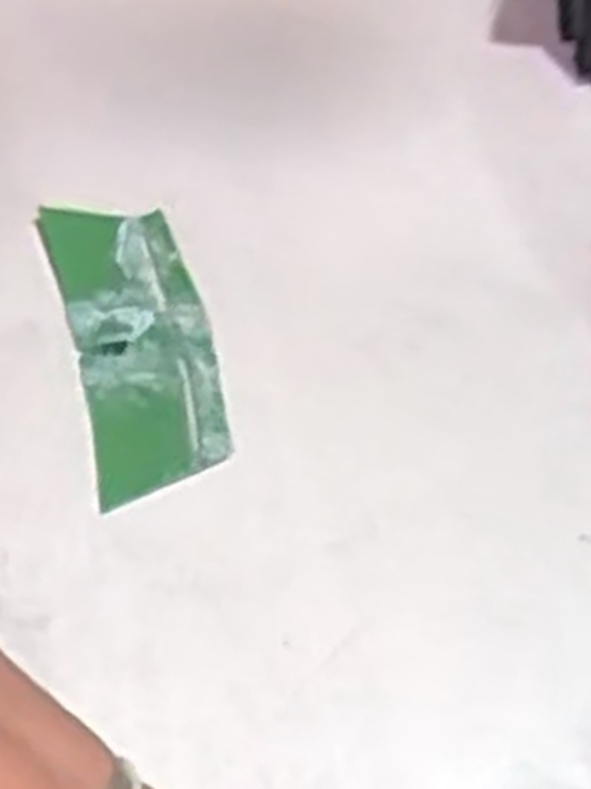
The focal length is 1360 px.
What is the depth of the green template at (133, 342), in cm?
27.5
